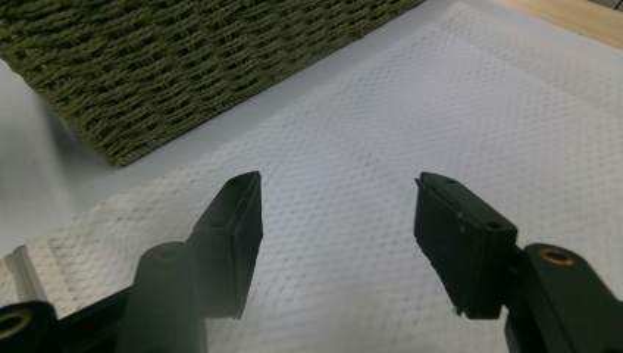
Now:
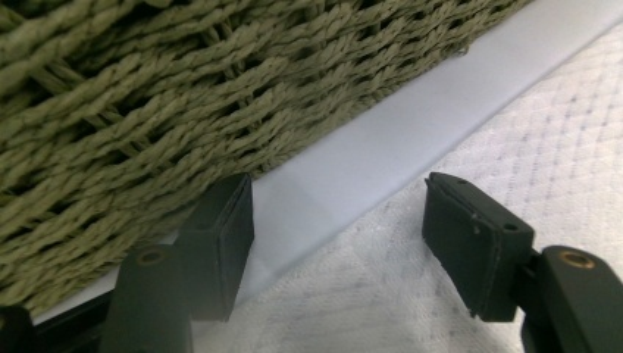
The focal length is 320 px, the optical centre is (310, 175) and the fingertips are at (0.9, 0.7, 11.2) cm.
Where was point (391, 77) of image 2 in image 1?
[326, 45]
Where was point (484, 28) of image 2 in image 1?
[369, 27]
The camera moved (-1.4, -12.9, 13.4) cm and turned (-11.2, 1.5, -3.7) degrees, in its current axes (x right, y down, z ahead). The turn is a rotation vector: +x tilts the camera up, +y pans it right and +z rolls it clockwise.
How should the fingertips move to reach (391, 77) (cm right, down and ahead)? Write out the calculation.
Match in image 1: (326, 45)
Lens distortion: small
Without the rotation = (326, 45) rotated by (11.2, -1.5, 3.7) degrees = (330, -34)
Disparity in y = -34 - 77 = -111 px
Pixels from centre = -34 - 175 = -209 px
Depth = (focal length · move down - pixels from centre · move ahead) / disparity = (320 · (-12.9) - (-209) · 13.4) / (-111) = (-4128 - (-2800.6)) / (-111) = -1327.4 / (-111) = 12.0 cm
Right of the camera = (x - centre x) · depth / focal length = (391 - 310) · 12.0 / 320 = 3.0 cm
Down from the camera = (y - centre y) · depth / focal length = (77 - 175) · 12.0 / 320 = -3.7 cm
Offset = (right, down, depth) - fingertips = (3.0, -3.7, 12.0) - (0.9, 0.7, 11.2) = (2.1, -4.4, 0.8) cm
Between the fingers? no
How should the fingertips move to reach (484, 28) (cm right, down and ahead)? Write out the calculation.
Match in image 1: (369, 27)
Lens distortion: small
Without the rotation = (369, 27) rotated by (11.2, -1.5, 3.7) degrees = (380, -52)
Disparity in x = 380 - 484 = -104 px
Pixels from centre = 380 - 310 = 70 px
Depth = (focal length · move right - pixels from centre · move ahead) / disparity = (320 · (-1.4) - 70 · 13.4) / (-104) = (-448 - 938) / (-104) = -1386 / (-104) = 13.3 cm
Right of the camera = (x - centre x) · depth / focal length = (484 - 310) · 13.3 / 320 = 7.2 cm
Down from the camera = (y - centre y) · depth / focal length = (28 - 175) · 13.3 / 320 = -6.1 cm
Offset = (right, down, depth) - fingertips = (7.2, -6.1, 13.3) - (0.9, 0.7, 11.2) = (6.3, -6.8, 2.1) cm
Between the fingers? no
